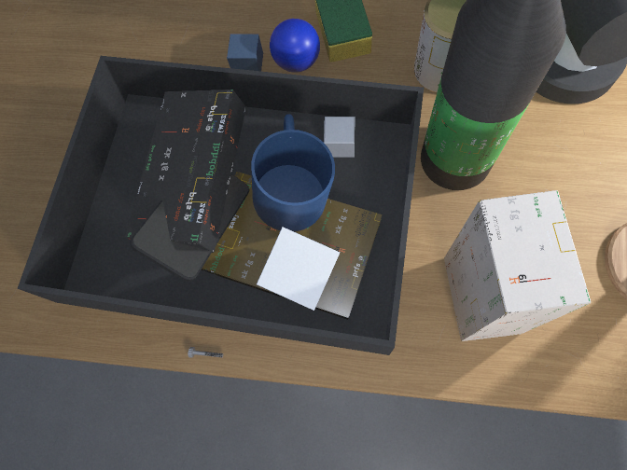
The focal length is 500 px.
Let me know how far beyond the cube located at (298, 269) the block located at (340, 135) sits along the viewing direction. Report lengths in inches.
4.0 inches
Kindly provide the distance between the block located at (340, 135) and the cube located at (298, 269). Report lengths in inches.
7.5 inches
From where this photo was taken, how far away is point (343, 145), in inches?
24.2 inches
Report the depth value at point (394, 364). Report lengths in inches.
22.0 inches
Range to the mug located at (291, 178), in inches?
24.0 inches
